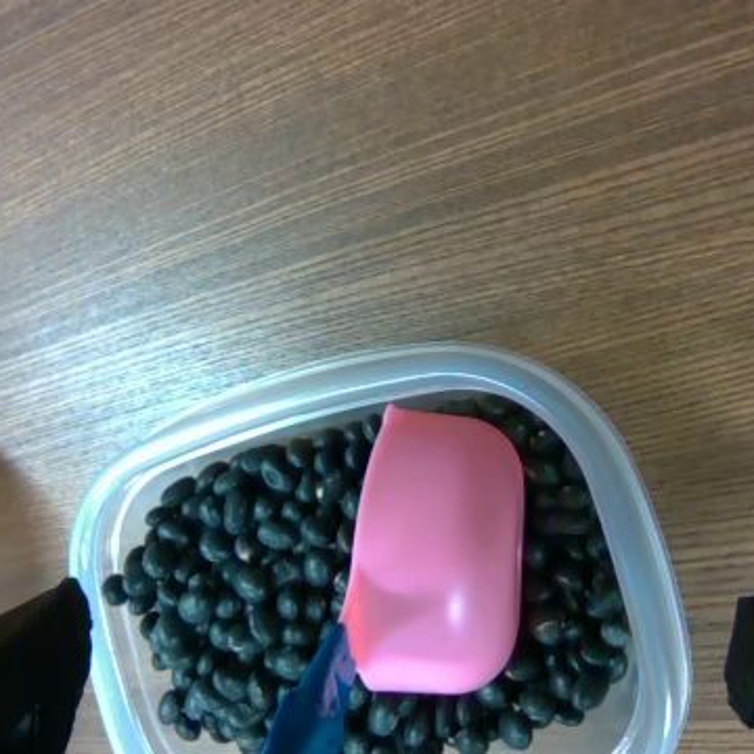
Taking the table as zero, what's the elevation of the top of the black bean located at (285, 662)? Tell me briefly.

It reaches 6.4 cm.

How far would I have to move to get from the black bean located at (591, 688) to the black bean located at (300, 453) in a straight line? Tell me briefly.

Straight line: 10.0 cm.

